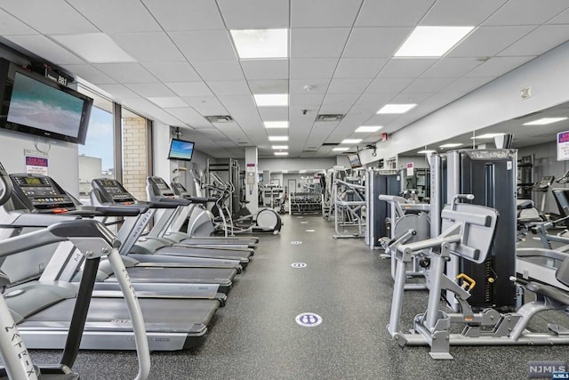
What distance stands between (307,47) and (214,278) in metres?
2.89

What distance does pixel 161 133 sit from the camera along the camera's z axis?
711cm

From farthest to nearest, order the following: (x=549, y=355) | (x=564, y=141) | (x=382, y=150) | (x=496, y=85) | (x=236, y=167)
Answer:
(x=382, y=150)
(x=236, y=167)
(x=496, y=85)
(x=564, y=141)
(x=549, y=355)

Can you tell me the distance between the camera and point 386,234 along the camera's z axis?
506 cm

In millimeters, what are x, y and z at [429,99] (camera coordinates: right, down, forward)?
(2823, -1761, 5410)

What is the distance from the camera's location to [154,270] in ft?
11.1

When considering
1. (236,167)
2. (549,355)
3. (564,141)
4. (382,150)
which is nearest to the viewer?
(549,355)

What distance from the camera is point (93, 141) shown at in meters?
4.76

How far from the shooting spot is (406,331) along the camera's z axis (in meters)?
2.18

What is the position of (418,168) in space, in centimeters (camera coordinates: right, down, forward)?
(440, -70, 916)

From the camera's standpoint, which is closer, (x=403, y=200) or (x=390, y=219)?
(x=403, y=200)

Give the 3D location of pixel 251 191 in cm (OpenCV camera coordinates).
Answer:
(-127, 7, 1059)

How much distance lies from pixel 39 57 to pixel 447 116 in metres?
6.92

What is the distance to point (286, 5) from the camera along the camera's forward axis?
8.36ft

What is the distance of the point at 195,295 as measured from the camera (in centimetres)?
265

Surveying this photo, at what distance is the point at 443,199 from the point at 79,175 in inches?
198

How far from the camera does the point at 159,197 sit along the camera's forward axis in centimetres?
408

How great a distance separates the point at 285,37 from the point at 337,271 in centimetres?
295

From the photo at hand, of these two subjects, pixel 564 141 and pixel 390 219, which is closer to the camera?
pixel 564 141

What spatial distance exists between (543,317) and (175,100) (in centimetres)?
584

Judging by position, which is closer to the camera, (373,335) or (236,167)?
(373,335)

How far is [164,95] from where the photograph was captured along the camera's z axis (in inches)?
196

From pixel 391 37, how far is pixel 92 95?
199 inches
